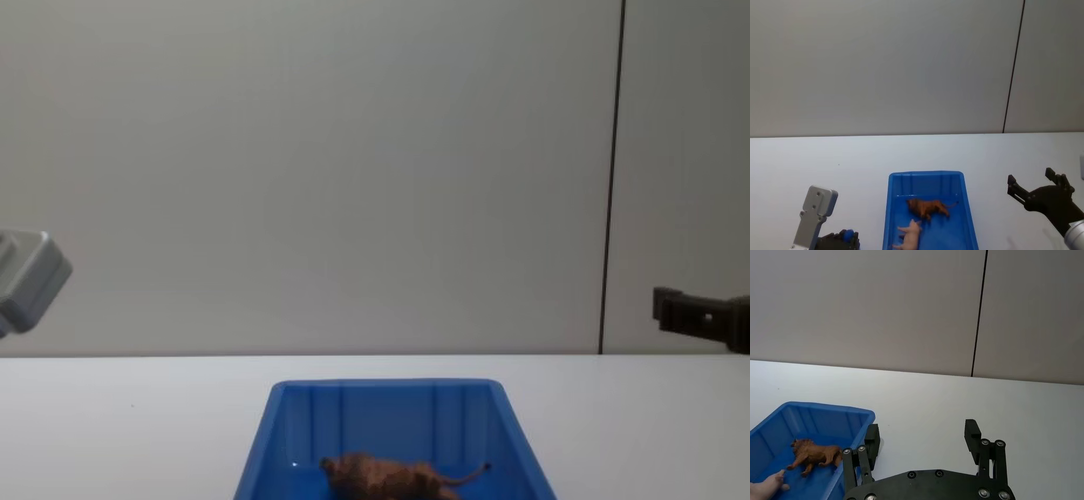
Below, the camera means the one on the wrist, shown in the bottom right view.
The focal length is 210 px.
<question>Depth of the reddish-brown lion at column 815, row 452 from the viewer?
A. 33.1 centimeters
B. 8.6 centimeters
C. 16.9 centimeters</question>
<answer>A</answer>
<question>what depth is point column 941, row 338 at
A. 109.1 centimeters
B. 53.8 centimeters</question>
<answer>B</answer>
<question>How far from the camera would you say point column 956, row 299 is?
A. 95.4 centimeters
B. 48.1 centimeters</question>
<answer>B</answer>
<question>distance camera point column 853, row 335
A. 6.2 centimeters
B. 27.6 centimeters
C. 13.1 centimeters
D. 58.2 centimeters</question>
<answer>D</answer>
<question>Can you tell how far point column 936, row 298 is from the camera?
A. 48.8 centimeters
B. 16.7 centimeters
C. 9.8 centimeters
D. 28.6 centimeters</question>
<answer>A</answer>
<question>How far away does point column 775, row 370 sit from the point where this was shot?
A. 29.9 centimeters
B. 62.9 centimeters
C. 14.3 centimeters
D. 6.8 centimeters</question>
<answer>B</answer>
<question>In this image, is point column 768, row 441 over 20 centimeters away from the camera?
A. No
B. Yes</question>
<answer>B</answer>
